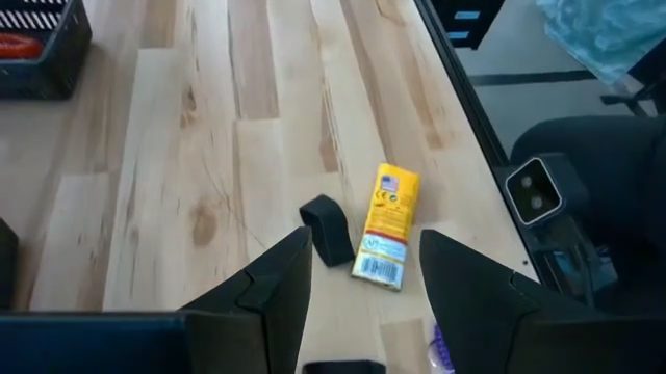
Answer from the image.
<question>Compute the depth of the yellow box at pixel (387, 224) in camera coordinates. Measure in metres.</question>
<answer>I'd say 0.251 m.</answer>
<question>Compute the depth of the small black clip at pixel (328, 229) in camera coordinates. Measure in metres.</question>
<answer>I'd say 0.240 m.</answer>
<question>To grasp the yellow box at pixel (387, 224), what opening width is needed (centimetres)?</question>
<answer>I'd estimate 3.2 cm.</answer>
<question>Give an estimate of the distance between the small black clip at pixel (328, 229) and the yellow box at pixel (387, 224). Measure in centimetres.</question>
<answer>Best guess: 4.5 cm.</answer>
